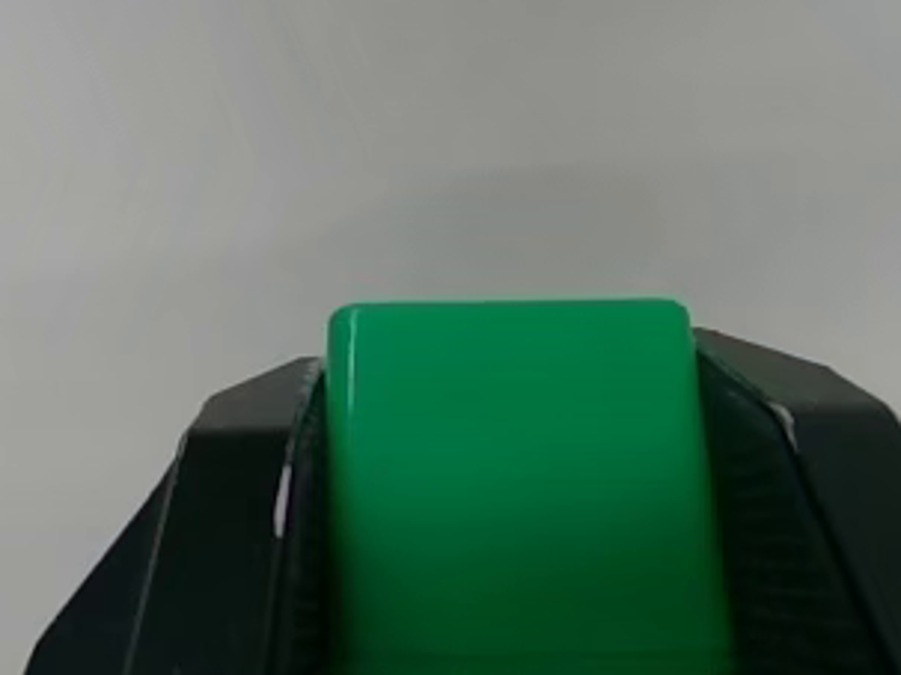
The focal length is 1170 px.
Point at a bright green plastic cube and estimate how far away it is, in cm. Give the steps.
Location: (515, 483)
Edges: (335, 523), (713, 505)
Size in pixels = sqrt((713 - 335)**2 + (523 - 505)**2) = 378 px
Actual size ~ 2.6 cm
Depth = focal length * actual size / size in pixels = 1170 * 2.6 / 378 = 8.0 cm
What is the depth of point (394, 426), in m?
0.082
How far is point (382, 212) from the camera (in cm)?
12.5
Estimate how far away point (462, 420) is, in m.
0.082
